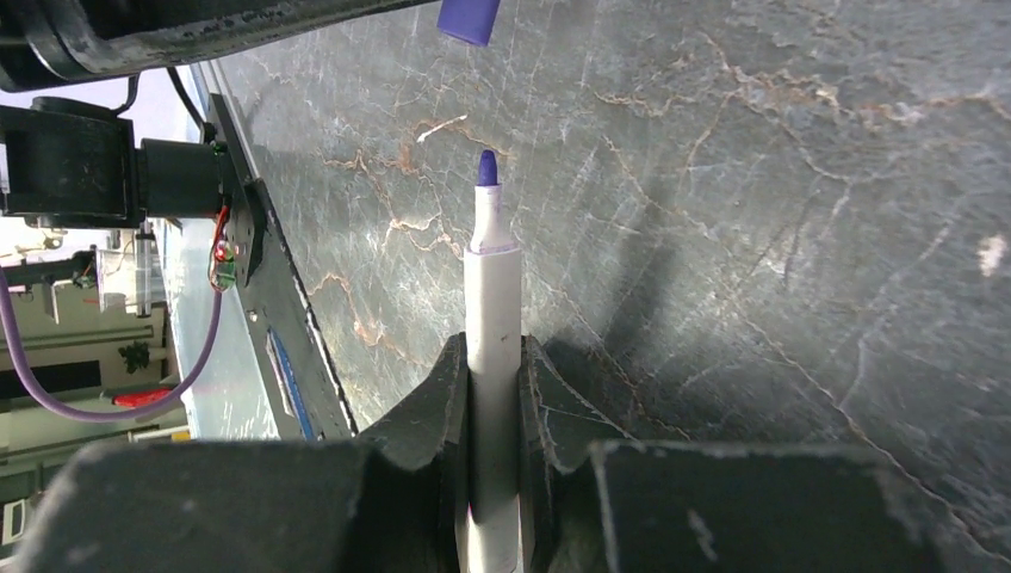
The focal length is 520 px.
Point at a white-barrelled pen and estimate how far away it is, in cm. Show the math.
Pixel: (492, 257)
Opposite edges: (467, 361), (519, 361)
Size in pixels = 519 − 467 = 52 px
Real size ≈ 1.1 cm
Depth = focal length × real size ÷ size in pixels = 520 × 1.1 ÷ 52 = 11.0 cm
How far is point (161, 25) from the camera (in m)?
0.091
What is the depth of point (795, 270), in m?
0.095
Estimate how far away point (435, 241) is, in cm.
19.4
